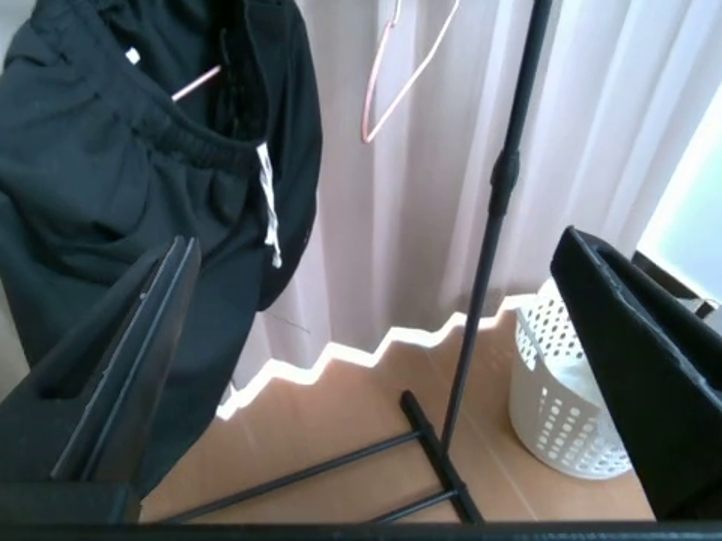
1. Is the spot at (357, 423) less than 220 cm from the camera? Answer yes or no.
yes
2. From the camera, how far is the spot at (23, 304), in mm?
Somewhere near 372 mm.
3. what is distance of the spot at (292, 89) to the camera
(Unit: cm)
Estimated at 61.2 cm.
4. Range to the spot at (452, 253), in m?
I'd estimate 1.325 m.
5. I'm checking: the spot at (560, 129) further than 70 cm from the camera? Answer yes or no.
yes
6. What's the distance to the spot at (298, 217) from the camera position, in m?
Looks like 0.701 m.
